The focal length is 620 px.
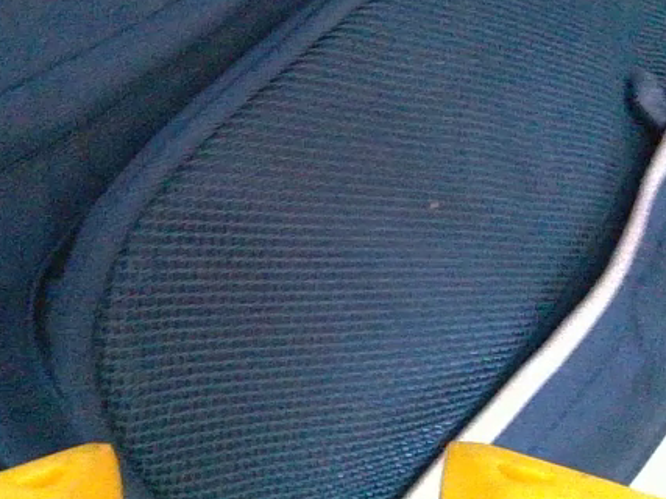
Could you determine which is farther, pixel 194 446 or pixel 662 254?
pixel 662 254

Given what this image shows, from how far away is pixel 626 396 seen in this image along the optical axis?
0.195m

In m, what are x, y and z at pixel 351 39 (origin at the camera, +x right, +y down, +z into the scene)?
(0.004, -0.046, 0.135)

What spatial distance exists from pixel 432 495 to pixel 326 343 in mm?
46

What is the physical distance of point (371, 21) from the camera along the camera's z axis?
139 mm

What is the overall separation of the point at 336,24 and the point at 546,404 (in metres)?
0.112

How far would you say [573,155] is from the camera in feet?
0.619

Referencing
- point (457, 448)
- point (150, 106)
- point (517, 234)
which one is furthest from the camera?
point (517, 234)

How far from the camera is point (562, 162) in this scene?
0.185 m

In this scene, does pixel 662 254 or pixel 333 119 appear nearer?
pixel 333 119

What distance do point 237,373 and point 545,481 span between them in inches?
2.27

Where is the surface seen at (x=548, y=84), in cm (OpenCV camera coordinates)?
(6.2, -4.8, 18.4)

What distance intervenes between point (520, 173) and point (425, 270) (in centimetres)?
4.6

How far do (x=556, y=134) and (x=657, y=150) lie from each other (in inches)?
1.96

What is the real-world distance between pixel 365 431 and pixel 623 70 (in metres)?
0.151

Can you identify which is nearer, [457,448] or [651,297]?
[457,448]

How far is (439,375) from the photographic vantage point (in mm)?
150

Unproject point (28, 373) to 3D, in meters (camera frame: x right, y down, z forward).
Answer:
(-0.057, 0.023, 0.109)

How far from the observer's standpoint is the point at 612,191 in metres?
0.198

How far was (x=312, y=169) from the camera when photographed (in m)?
0.128

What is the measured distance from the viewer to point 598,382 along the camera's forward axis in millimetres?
185

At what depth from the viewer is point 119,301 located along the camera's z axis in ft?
0.332

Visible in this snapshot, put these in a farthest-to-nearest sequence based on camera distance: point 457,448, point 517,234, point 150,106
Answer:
point 517,234, point 150,106, point 457,448
